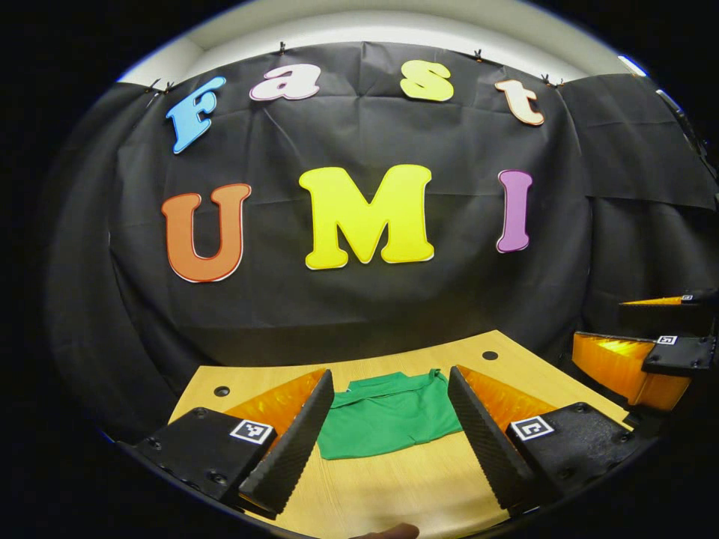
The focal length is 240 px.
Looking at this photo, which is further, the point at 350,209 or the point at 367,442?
the point at 350,209

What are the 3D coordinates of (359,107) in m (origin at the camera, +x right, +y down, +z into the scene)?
(-0.022, -0.535, 0.549)

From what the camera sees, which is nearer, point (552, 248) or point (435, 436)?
point (435, 436)

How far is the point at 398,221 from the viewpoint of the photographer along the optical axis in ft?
1.989

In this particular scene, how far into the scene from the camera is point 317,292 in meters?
0.619

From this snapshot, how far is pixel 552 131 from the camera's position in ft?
1.617

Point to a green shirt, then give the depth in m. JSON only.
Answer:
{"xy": [388, 418], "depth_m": 0.429}

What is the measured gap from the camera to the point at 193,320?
586 millimetres

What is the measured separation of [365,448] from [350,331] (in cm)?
36.7

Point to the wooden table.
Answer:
(380,490)

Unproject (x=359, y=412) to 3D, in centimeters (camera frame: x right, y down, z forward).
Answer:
(-1.1, 36.7, 45.4)

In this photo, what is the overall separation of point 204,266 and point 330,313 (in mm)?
394

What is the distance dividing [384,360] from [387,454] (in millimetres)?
361

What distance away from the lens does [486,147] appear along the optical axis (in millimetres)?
597

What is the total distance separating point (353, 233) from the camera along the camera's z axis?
0.599 metres

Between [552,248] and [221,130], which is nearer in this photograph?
[221,130]

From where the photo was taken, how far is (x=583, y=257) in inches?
21.29

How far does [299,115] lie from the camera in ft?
1.759

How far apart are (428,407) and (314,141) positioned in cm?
80.6
